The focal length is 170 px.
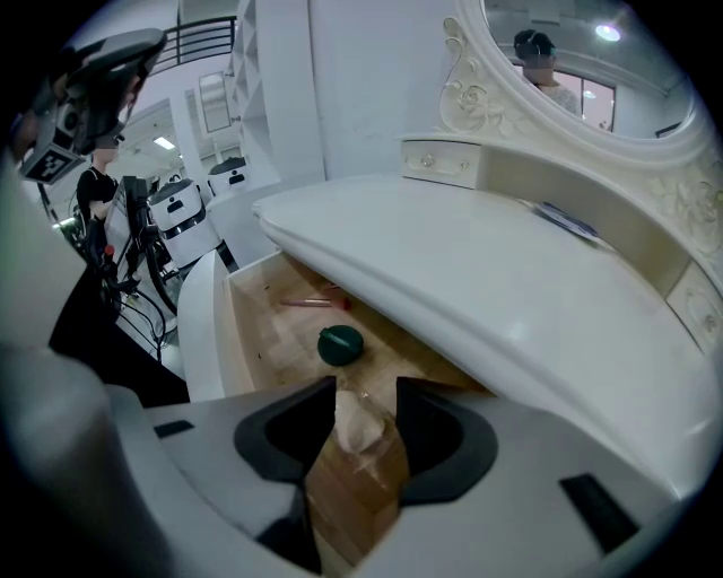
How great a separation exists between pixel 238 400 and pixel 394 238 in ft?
0.409

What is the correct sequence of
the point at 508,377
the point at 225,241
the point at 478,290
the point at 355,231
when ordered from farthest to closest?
1. the point at 225,241
2. the point at 355,231
3. the point at 478,290
4. the point at 508,377

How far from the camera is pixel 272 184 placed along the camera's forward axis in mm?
665

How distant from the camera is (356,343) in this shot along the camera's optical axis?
0.616 feet

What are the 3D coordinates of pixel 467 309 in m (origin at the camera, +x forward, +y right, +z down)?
(0.066, 0.043, 0.007)

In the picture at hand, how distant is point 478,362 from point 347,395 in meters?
0.118

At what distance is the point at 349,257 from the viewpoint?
98 mm

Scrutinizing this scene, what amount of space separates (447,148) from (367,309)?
0.309 metres

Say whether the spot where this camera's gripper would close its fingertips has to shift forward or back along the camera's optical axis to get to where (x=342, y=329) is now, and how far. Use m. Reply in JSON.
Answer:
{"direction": "forward", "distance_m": 0.095}

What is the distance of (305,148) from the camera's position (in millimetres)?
653

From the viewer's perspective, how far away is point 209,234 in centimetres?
66.9

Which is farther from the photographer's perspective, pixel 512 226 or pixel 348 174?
pixel 348 174

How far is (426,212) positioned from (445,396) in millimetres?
153

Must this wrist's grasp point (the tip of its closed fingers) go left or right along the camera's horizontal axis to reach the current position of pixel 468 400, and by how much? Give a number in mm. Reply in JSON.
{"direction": "right", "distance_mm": 53}

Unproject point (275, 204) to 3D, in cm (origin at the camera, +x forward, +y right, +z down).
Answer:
(23.4, -14.0, -13.8)

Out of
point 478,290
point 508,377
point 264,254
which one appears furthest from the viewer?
point 264,254

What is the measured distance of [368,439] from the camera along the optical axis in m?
0.111

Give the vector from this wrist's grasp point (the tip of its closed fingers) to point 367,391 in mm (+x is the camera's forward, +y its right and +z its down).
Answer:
(56, 10, 49)

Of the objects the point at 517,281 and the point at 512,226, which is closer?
the point at 517,281

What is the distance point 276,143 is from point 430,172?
734mm

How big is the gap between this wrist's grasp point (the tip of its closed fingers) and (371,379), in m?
0.078

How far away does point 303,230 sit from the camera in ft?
0.433

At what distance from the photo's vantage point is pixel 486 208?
168mm

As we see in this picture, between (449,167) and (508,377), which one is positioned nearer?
(508,377)

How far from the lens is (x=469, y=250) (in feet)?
0.323

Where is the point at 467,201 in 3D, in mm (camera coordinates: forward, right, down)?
(186, 133, -118)

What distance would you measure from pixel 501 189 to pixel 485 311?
13.90 inches
